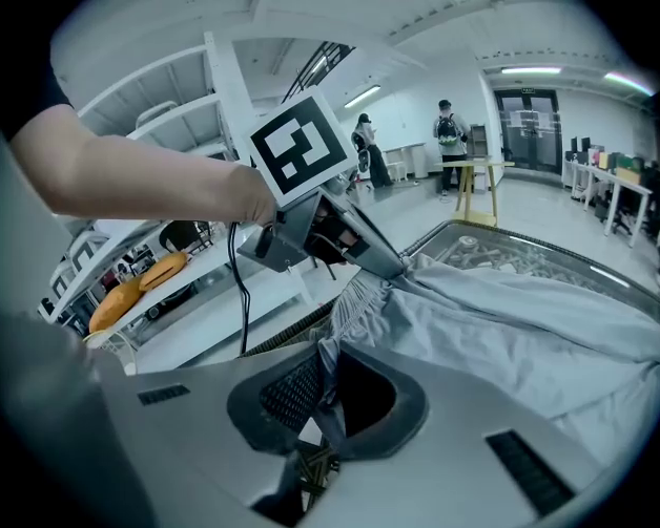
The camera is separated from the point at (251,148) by 99mm.
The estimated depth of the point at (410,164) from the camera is 3016mm.
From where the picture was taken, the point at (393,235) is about 1724mm away.
